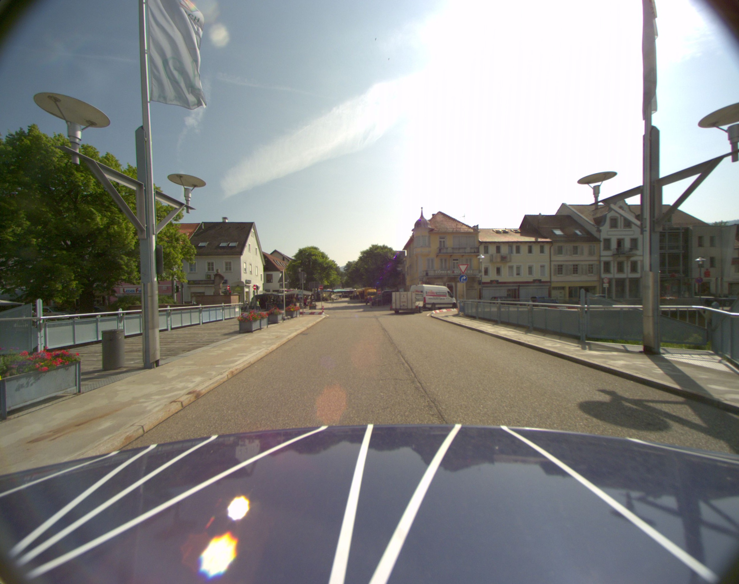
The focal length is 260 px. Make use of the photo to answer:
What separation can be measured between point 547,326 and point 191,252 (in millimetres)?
26786

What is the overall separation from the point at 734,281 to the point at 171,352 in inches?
3048

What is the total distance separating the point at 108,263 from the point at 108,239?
264 centimetres

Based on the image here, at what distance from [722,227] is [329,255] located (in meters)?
61.7

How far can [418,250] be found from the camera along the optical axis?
36701mm

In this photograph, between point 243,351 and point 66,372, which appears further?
point 243,351

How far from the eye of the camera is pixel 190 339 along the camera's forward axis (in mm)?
9715

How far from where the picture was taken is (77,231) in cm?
1598

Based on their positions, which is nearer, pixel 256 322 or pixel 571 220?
pixel 256 322

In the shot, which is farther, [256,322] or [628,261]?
[628,261]

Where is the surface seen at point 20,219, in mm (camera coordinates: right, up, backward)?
(-19276, 4158, -14269)

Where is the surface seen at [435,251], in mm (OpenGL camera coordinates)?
(9214, 6222, -36872)

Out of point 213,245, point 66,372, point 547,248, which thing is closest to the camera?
point 66,372

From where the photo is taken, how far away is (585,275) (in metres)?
38.7

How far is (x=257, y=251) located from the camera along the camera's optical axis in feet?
140

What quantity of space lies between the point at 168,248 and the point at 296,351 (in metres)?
19.6

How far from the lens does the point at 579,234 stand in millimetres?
39710

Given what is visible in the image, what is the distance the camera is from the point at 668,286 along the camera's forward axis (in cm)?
4148

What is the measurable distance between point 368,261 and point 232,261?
20.2 meters

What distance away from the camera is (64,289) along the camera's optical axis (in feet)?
51.1

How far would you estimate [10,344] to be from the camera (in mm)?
6493

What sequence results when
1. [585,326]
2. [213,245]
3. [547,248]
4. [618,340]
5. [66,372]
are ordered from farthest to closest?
[547,248] > [213,245] > [585,326] > [618,340] > [66,372]

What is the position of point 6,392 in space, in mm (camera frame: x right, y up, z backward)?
(-4498, -1202, -3206)
